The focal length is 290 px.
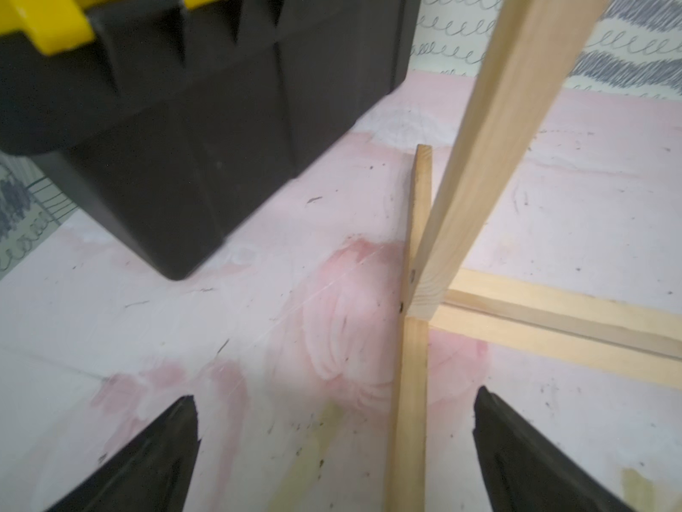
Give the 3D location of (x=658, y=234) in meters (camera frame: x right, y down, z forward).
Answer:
(0.220, -0.014, 0.202)

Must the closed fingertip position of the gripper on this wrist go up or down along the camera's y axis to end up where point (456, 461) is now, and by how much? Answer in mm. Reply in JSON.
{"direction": "down", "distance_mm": 34}

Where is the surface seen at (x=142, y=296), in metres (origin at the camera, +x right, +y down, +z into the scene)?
(-0.121, 0.023, 0.173)

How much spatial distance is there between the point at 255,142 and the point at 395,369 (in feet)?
0.470

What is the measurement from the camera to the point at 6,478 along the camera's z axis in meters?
0.123

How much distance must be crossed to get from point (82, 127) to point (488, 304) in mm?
162

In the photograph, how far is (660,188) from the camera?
9.01 inches

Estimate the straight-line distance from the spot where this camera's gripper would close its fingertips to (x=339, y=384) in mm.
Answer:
47

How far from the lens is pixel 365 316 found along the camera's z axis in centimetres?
16.2

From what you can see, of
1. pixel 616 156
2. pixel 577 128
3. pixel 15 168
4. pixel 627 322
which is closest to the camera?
pixel 627 322

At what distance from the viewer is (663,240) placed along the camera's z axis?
19.9 cm

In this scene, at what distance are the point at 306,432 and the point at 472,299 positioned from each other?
0.301ft

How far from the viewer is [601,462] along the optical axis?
0.420ft

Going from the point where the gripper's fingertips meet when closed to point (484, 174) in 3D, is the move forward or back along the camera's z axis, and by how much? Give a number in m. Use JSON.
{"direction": "back", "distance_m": 0.023}

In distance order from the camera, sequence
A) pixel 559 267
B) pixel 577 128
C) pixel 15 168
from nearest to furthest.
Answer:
pixel 559 267 → pixel 15 168 → pixel 577 128

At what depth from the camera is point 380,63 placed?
0.260m

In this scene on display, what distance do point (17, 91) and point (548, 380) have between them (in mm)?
228

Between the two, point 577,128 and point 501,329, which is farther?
point 577,128

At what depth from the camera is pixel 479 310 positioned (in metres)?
0.129

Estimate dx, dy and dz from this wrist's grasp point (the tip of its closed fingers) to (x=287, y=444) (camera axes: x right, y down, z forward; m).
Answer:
(-0.023, 0.029, 0.032)

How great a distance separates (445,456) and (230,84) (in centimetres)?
18.7

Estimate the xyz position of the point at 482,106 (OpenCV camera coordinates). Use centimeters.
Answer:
(3.2, -3.2, 6.5)

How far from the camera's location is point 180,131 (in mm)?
125

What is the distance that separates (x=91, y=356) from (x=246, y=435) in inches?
3.80

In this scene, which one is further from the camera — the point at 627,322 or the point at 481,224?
the point at 627,322

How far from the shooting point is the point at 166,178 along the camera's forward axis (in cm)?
13.1

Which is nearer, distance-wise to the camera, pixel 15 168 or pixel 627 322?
pixel 627 322
